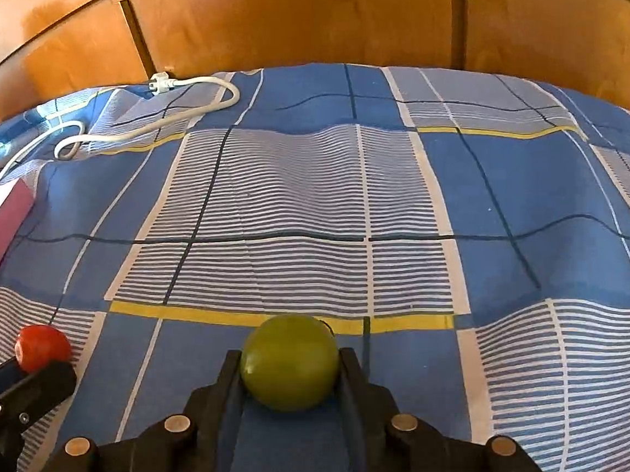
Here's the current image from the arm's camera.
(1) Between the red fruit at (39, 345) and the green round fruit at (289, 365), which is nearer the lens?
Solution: the green round fruit
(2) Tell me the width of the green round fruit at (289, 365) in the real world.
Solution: 3.1 centimeters
